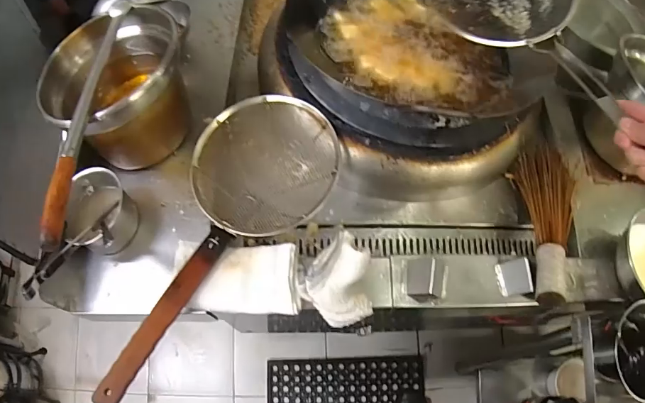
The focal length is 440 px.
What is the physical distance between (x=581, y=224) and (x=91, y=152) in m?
0.892

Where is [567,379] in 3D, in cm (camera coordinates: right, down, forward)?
(68.7, 46.8, 99.8)

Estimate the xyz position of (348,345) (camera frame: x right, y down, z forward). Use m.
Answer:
(0.079, 0.437, 1.279)

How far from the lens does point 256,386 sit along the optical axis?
122.1 centimetres

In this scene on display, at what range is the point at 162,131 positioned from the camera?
640mm

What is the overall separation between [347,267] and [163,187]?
34.5cm

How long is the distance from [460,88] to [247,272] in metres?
0.421

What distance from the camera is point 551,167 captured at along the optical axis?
2.234 ft

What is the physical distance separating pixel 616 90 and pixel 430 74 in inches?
13.84

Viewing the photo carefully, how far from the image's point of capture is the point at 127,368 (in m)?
0.491

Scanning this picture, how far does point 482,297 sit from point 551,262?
0.119m

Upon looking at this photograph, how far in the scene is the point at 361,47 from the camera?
2.183ft

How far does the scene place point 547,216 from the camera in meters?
0.632

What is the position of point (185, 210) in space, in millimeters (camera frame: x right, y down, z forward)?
(-216, 10, 669)

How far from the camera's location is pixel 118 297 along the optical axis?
23.94 inches

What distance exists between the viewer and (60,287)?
59.9 cm

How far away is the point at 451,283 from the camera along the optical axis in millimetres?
611
